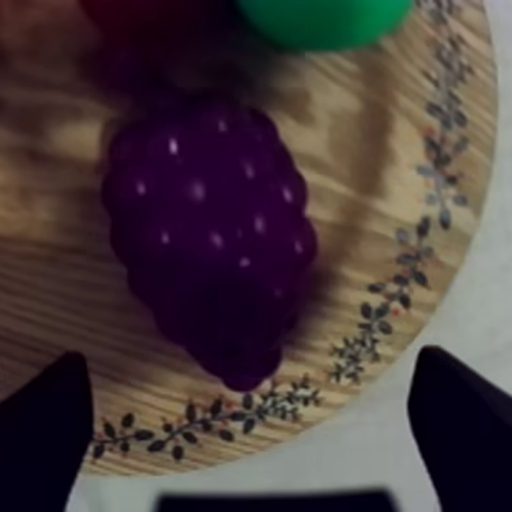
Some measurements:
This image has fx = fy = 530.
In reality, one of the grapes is 6.3 cm wide.
